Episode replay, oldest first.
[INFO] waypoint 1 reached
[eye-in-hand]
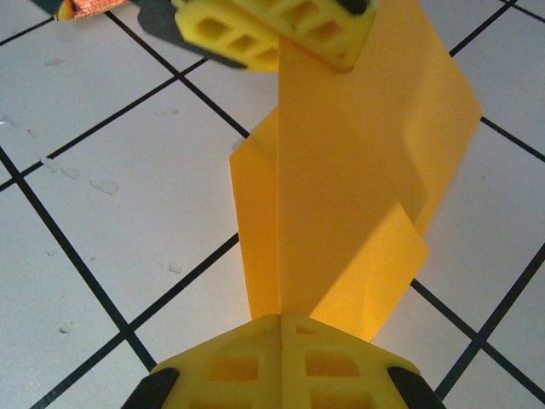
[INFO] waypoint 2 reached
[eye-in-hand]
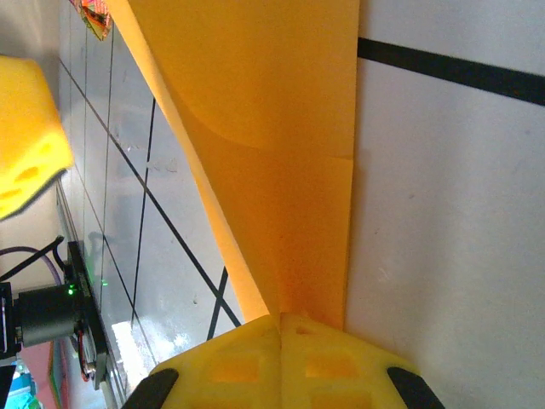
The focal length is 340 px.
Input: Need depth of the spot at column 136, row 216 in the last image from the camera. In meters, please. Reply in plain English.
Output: 0.225 m from the camera.
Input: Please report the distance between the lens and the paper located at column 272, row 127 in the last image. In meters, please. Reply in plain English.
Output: About 0.090 m.
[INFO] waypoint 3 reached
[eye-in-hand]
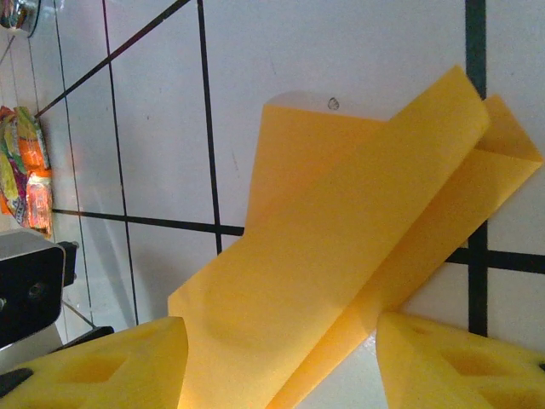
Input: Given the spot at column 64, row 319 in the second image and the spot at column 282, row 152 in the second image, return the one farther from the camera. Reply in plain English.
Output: That would be the spot at column 64, row 319 in the second image.
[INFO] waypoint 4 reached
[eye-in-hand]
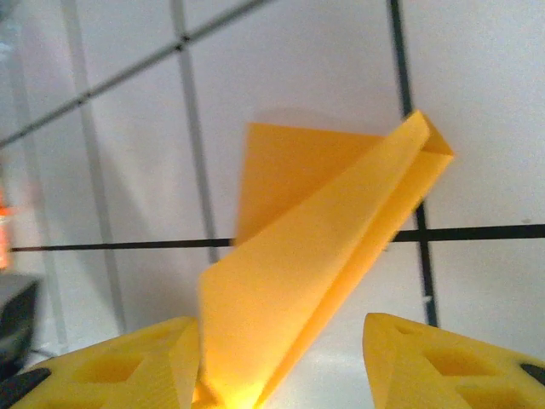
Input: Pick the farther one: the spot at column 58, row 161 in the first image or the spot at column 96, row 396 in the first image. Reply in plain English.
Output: I think the spot at column 58, row 161 in the first image.
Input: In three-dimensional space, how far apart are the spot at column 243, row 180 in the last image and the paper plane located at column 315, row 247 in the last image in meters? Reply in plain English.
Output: Around 0.049 m.
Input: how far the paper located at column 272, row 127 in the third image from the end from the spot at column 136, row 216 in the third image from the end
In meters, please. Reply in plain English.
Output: ~0.165 m
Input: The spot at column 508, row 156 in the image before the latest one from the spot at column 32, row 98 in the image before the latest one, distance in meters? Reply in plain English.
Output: Looks like 0.435 m.
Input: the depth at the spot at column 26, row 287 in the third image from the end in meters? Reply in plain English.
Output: 0.652 m from the camera.
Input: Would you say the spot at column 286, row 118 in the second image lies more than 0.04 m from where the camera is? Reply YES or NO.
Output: YES
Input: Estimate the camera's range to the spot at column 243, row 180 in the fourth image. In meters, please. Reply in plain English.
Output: The depth is 0.155 m.
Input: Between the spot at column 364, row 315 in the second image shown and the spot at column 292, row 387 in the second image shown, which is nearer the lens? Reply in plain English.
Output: The closer one is the spot at column 292, row 387 in the second image shown.
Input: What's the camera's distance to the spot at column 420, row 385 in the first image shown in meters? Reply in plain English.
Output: Depth: 0.057 m.
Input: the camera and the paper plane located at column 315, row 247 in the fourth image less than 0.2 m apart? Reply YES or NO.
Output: YES
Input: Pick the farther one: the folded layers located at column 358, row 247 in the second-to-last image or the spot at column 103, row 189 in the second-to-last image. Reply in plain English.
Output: Probably the spot at column 103, row 189 in the second-to-last image.
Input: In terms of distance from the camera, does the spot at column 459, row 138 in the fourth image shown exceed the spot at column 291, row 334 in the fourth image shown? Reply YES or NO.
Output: NO
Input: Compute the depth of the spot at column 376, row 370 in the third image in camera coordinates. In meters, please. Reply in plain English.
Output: Its depth is about 0.099 m.
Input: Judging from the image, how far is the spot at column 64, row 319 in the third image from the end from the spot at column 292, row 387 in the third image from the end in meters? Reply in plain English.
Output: Approximately 0.416 m.
